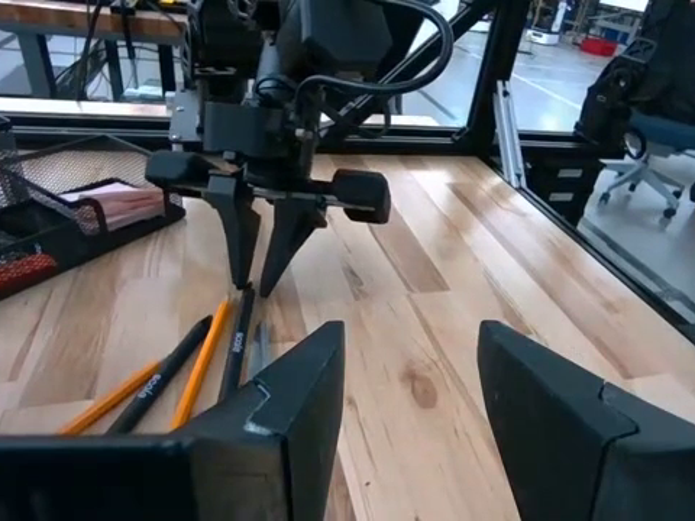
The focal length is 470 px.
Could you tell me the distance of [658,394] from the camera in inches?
12.46

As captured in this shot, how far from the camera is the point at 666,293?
207.2 cm

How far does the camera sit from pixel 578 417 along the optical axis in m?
0.06

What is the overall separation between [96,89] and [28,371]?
8.004 feet

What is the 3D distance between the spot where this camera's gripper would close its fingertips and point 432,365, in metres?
0.22

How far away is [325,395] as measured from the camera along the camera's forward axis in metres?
0.08

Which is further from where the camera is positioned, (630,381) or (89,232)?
(89,232)

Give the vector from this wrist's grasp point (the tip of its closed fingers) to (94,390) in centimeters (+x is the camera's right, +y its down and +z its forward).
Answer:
(-16.3, 5.5, 17.1)

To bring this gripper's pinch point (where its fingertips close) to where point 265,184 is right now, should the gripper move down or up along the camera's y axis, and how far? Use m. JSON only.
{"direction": "up", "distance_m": 0.077}

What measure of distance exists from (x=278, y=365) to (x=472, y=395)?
0.815 ft

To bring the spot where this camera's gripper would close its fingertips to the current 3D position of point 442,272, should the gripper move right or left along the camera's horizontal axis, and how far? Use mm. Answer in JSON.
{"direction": "right", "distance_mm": 69}

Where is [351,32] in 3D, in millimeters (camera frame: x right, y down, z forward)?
(3, -152, 313)

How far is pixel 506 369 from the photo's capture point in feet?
0.27

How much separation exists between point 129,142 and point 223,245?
0.25 m

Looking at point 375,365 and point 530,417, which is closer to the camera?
point 530,417

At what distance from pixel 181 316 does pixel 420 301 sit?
0.596 feet

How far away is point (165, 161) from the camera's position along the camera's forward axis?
35.7 cm

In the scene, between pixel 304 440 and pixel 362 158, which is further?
pixel 362 158

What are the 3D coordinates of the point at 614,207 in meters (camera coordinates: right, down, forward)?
(1.711, -0.339, 2.883)

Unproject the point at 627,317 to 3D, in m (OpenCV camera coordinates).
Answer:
(0.244, 0.050, 0.390)

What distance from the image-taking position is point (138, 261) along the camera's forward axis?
38.8 cm

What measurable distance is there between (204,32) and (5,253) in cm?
31.8

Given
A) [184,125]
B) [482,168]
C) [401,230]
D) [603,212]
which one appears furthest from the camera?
[603,212]

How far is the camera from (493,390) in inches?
3.56

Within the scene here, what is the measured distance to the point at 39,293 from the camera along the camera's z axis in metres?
0.35

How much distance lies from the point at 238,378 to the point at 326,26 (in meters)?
0.23

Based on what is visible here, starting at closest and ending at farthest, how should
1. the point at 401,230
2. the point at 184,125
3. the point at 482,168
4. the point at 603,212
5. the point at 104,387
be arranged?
the point at 104,387, the point at 401,230, the point at 184,125, the point at 482,168, the point at 603,212
